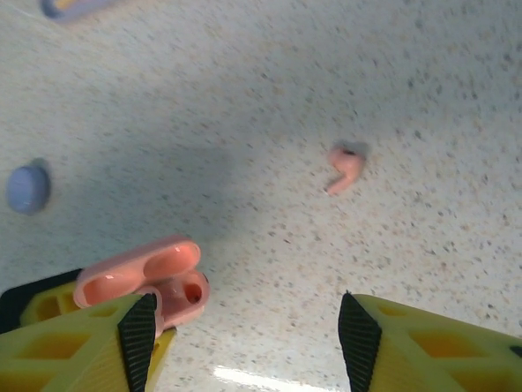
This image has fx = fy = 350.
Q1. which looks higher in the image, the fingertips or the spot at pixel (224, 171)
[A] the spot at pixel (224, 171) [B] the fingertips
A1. A

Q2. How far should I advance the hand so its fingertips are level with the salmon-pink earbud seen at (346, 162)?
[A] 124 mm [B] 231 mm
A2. A

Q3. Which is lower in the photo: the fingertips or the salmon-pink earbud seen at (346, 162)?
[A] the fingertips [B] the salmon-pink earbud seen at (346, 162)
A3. A

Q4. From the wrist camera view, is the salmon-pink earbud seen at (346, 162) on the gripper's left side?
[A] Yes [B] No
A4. B

